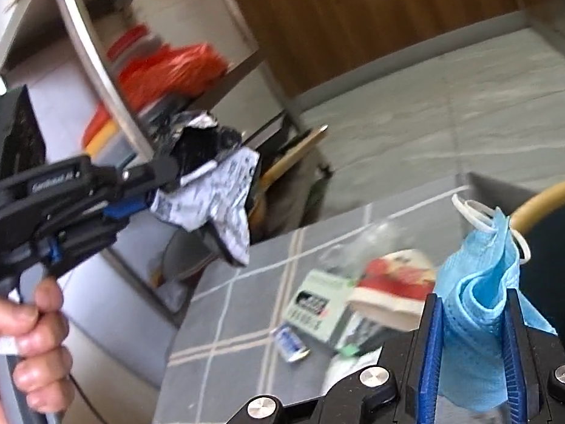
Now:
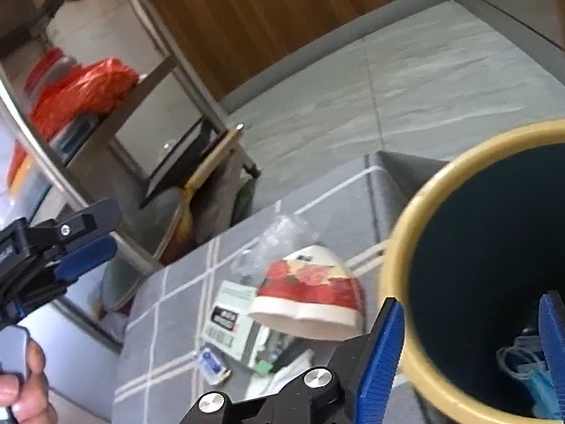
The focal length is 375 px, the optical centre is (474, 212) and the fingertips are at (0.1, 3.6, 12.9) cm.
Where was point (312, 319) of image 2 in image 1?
[407, 312]
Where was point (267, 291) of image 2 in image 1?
[365, 284]
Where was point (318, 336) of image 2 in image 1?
[408, 328]
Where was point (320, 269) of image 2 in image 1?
[416, 270]
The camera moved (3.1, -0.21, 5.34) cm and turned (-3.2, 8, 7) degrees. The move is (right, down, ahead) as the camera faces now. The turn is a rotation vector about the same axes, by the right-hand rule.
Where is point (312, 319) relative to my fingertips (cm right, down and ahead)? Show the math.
Same point in image 1: (407, 312)
Lens distortion: too large to triangulate
Estimated depth ≈ 25.6 cm
Right of the camera ≈ -12.2 cm
Down from the camera ≈ 8.1 cm
Offset = (right, down, depth) - fingertips = (-12.2, 8.1, 25.6) - (0.1, 3.6, 12.9) = (-12.3, 4.5, 12.7) cm
Would closing now pinch that exact spot? no
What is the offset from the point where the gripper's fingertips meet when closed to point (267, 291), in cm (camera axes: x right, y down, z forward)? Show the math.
Same point in image 1: (365, 284)
Lens distortion: too large to triangulate
Estimated depth ≈ 26.5 cm
Right of the camera ≈ -16.7 cm
Down from the camera ≈ 6.4 cm
Offset = (right, down, depth) - fingertips = (-16.7, 6.4, 26.5) - (0.1, 3.6, 12.9) = (-16.8, 2.8, 13.6) cm
Would closing now pinch that exact spot? no
